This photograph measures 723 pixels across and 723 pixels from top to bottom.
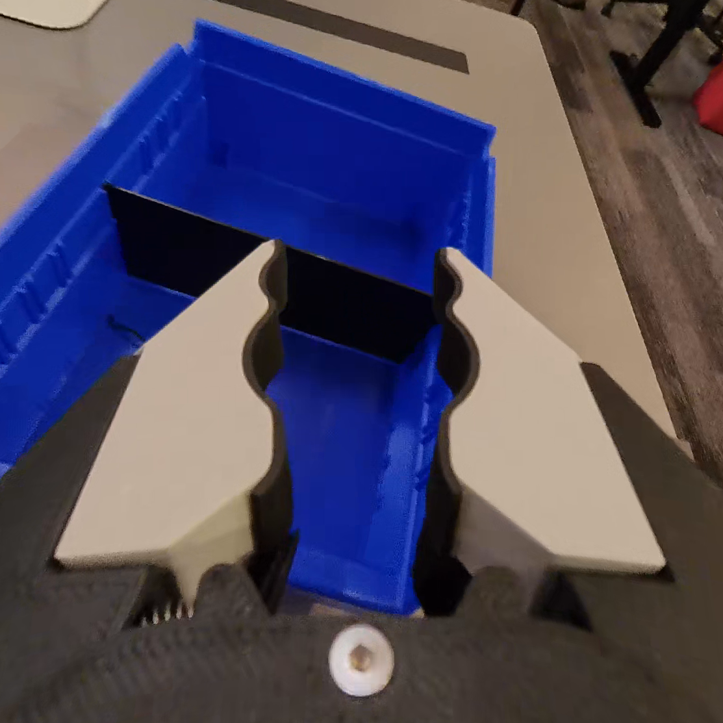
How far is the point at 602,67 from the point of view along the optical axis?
2.278 meters

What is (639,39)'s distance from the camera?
255.5 centimetres

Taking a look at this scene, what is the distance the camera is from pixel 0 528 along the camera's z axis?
68 mm

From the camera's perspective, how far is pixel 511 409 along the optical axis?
0.276ft

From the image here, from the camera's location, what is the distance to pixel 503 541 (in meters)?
0.070

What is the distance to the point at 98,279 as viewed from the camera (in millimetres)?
286

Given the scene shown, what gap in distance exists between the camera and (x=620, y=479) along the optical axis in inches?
2.93

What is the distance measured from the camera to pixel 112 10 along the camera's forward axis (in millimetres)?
460

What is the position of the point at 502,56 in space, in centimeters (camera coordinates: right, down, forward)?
(17.7, -38.3, 61.2)

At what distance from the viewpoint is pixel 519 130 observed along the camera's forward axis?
21.10 inches

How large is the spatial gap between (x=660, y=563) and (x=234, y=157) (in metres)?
0.398

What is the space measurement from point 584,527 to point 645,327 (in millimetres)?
1601

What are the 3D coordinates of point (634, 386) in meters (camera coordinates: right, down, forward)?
(0.205, 0.016, 0.397)

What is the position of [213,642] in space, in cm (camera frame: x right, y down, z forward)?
(-1.4, 2.7, 5.4)
